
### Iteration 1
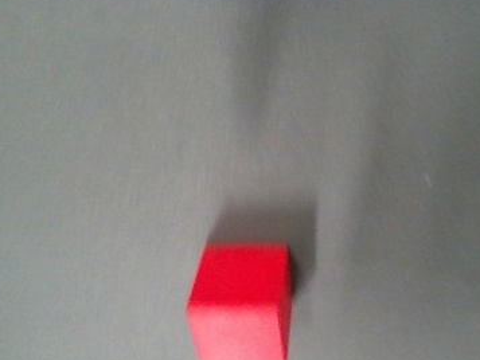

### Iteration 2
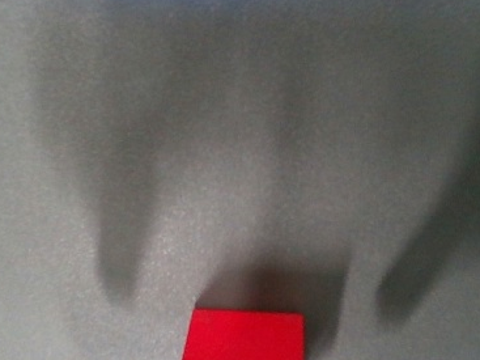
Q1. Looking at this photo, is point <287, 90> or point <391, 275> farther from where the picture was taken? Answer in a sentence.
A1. In terms of distance to the camera, between point <287, 90> and point <391, 275> the larger belongs to point <391, 275>.

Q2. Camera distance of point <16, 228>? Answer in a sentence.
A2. From the lens, point <16, 228> is about 15.3 cm away.

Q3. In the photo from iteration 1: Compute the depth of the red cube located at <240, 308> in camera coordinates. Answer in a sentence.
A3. The red cube located at <240, 308> is at a depth of 18.7 cm.

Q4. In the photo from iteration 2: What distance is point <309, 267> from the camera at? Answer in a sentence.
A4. In camera coordinates, point <309, 267> has a depth of 14.9 cm.

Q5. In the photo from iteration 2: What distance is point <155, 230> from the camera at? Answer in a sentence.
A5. The distance between the lens and point <155, 230> is 14.8 cm.

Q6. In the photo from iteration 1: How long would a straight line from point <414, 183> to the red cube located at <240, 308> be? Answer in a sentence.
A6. From point <414, 183> to the red cube located at <240, 308> it is 8.0 cm.

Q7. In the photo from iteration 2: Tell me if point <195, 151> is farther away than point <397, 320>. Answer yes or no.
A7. No.

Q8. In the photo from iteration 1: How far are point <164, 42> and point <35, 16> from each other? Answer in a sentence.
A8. distance from point <164, 42> to point <35, 16> is roughly 4.3 cm

